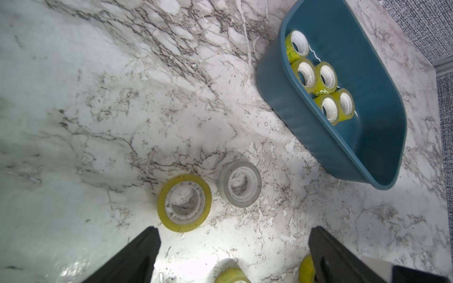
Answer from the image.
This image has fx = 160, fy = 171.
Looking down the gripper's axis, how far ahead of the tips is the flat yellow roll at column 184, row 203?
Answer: 0.053 metres
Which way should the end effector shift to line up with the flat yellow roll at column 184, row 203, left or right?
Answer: left
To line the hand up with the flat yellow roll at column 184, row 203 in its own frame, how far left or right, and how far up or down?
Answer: 0.046 metres to the left, 0.032 metres down
